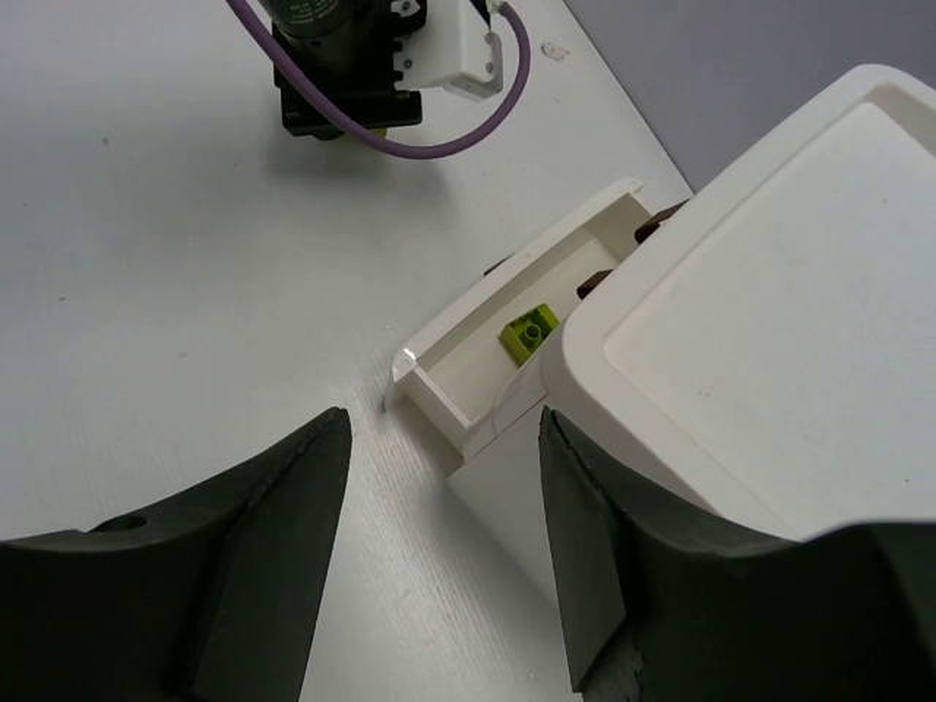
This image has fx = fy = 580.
Question: which way to nudge the arm for the small yellow-green studded plastic brick, left or right
Answer in JSON.
Answer: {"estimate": "right"}

Question: Give me the range from the camera to the small yellow-green studded plastic brick. Report lengths in millimeters. Answer in JSON.
Answer: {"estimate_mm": 454}

